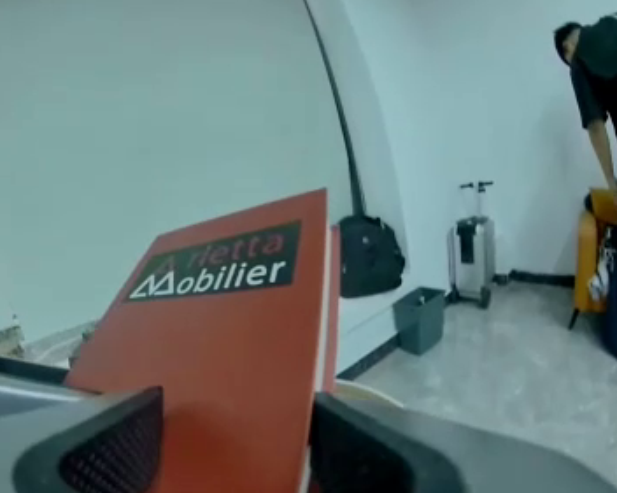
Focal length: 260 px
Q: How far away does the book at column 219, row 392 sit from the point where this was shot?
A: Around 0.090m.
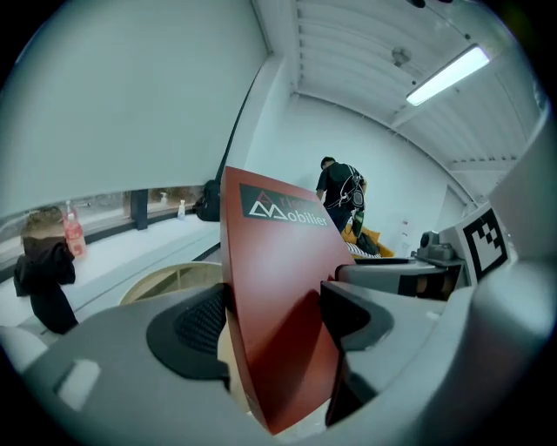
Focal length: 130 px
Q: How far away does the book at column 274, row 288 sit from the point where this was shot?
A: Around 0.081m.
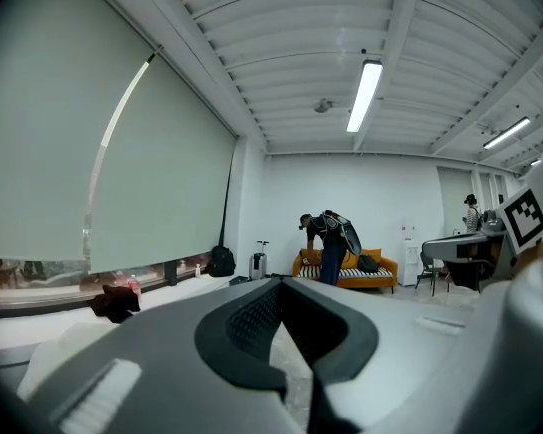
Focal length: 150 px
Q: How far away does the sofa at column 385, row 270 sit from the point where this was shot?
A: Around 2.101m.
